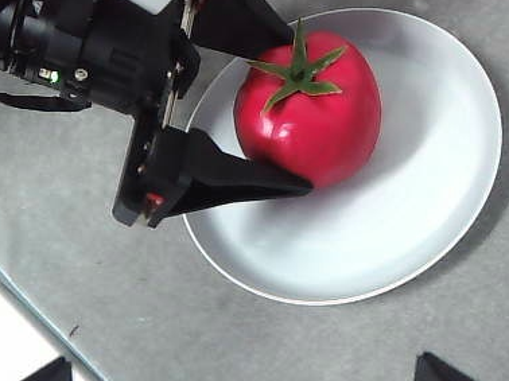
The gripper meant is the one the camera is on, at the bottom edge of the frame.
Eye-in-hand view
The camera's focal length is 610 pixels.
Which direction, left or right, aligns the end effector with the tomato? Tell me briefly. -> Right.
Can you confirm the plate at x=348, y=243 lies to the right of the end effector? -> yes
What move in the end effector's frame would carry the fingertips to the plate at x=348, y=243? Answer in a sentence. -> Move 57 mm to the right, 57 mm down and 206 mm forward.
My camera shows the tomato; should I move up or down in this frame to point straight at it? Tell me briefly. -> In the picture, up.
